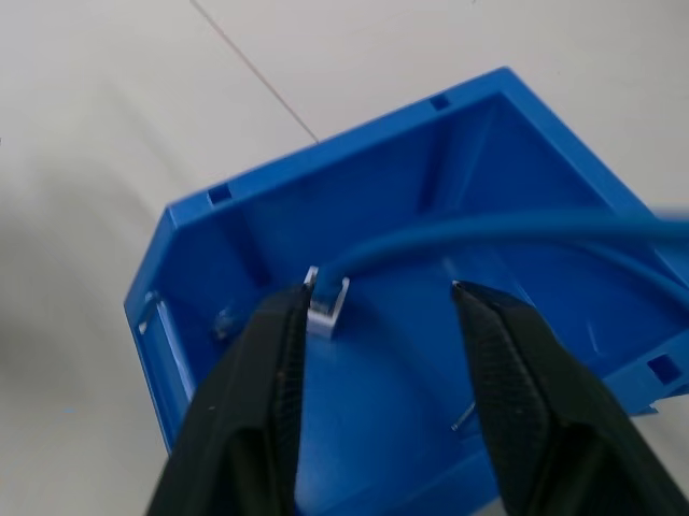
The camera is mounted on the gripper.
How far from the camera would you say the spot at pixel (270, 119) is? No need to be exact.
Answer: 28 cm.
I need the actual distance from the spot at pixel (71, 312) to the spot at pixel (255, 91), not the on-screen one. No need to be exact.
Answer: 18 cm.
Let me check the distance from the spot at pixel (270, 119) to the spot at pixel (226, 235). No need to be exact.
Answer: 15 cm.
